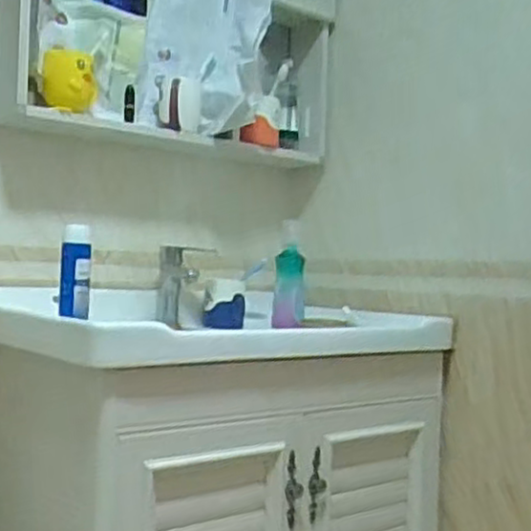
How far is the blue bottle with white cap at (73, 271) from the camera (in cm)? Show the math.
Opposite edges: (77, 224), (73, 318)
True size ≈ 14.4 cm
Apparent size = √((77 − 73)² + (318 − 224)²) = 94 px
Focal length ≈ 730 px
Distance from the camera = focal length × true size ÷ apparent size = 730 × 14.4 ÷ 94 = 111.8 cm
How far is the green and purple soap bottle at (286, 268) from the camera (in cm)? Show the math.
Opposite edges: (288, 220), (287, 328)
True size ≈ 21.6 cm
Apparent size = √((288 − 287)² + (328 − 220)²) = 108 px
Distance from the camera = focal length × true size ÷ apparent size = 730 × 21.6 ÷ 108 = 146.0 cm
